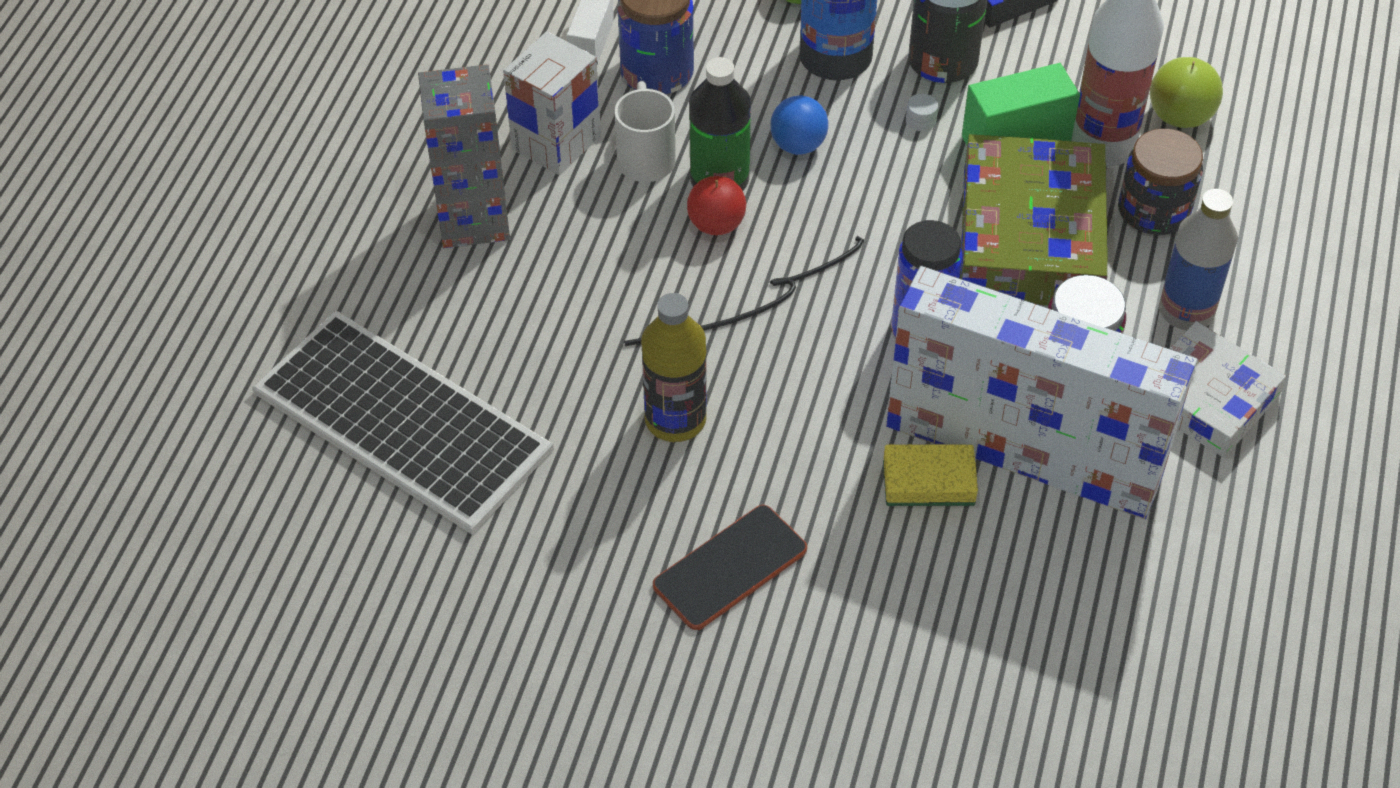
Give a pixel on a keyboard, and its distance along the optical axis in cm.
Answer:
(404, 421), 218.4 cm

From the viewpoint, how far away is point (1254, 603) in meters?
2.062

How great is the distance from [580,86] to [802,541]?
0.598 metres

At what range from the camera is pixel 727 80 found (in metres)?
2.267

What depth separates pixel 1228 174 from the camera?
2.406m

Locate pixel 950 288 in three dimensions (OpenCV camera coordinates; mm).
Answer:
(243, -102, 2049)

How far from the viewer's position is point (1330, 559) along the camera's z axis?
2.093 m

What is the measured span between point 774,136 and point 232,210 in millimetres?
619

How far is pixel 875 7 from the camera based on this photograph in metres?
2.446

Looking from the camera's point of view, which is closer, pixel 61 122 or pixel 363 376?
pixel 363 376

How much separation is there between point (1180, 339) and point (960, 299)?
309 millimetres

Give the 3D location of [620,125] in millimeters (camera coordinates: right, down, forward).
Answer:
(-89, -299, 2349)

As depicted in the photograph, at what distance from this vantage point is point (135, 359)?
225.3 cm

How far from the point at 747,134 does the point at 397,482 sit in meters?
0.553

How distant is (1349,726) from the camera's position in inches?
77.99

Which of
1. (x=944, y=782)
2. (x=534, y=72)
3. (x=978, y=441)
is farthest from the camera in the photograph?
(x=534, y=72)

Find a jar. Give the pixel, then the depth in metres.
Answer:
[1161, 181], 2.281 metres

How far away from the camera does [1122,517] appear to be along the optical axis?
2124mm

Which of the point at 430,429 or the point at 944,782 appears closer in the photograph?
the point at 944,782
